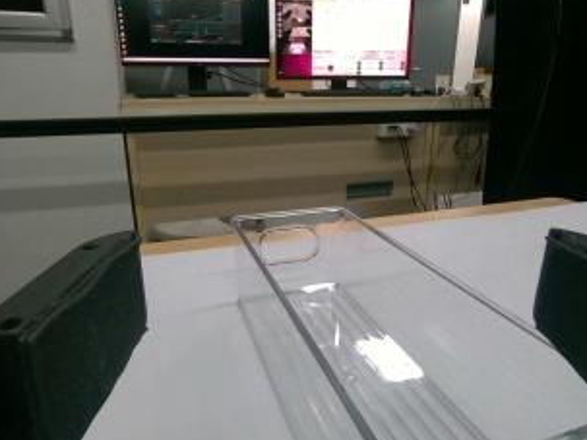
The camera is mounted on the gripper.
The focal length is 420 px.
**Tell me which of the spot at (403, 64) and the spot at (70, 241) sits nearer to the lens.**
the spot at (70, 241)

**depth of the wooden desk at (289, 167)
Measure in feet. Round it.**
around 5 feet

**I need the depth offset of the spot at (41, 167) relative to the spot at (421, 291), please. Measure in feet. Round it.**
around 3 feet

